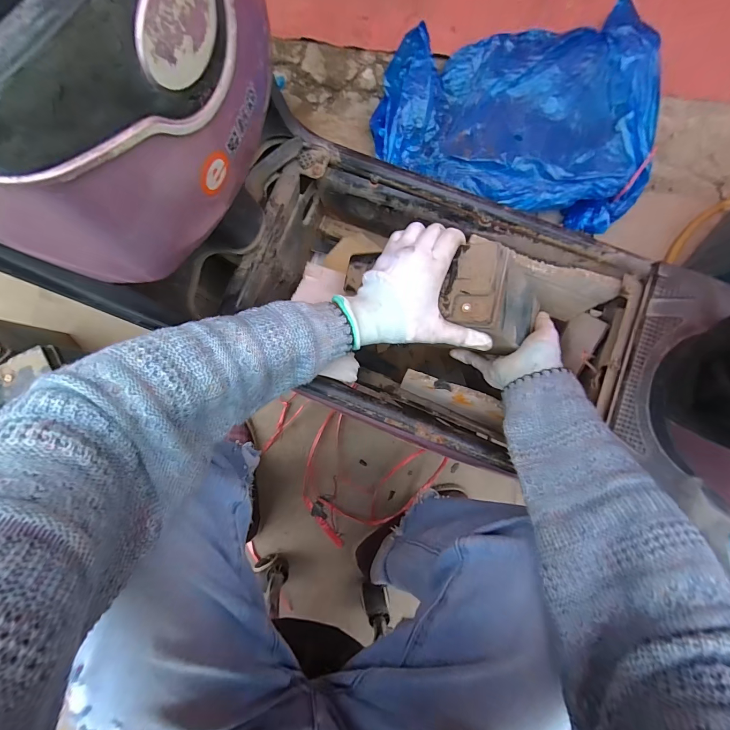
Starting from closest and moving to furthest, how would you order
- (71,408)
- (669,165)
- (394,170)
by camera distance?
1. (71,408)
2. (394,170)
3. (669,165)

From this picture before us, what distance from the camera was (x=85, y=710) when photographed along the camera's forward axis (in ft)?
0.832

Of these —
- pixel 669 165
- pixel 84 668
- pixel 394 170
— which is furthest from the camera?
pixel 669 165

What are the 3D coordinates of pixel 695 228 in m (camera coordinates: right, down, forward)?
(0.735, -0.303, 0.726)

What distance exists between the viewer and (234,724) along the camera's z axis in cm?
30.6

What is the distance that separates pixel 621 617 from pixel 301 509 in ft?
1.749

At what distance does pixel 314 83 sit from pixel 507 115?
0.395m

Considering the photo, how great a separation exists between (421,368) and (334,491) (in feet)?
1.005

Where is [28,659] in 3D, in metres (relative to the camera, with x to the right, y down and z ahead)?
(-0.120, 0.105, 0.122)

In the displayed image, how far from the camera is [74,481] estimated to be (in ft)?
0.534

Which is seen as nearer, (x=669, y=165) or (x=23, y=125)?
(x=23, y=125)

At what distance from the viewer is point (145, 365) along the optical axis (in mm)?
206

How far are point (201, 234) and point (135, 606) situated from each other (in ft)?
0.858

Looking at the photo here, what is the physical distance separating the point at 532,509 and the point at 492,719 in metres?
0.161

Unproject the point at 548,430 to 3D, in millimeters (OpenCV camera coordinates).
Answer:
(159, 57, 288)

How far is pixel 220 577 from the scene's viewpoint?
0.271 meters

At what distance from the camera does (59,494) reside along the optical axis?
15.4 centimetres

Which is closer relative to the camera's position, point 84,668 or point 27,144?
point 27,144

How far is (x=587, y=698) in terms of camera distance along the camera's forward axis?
214 millimetres

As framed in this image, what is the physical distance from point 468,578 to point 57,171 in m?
0.367

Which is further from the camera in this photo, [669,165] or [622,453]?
[669,165]

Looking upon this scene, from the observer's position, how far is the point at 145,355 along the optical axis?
0.208m

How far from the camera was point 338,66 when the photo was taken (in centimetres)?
67.9
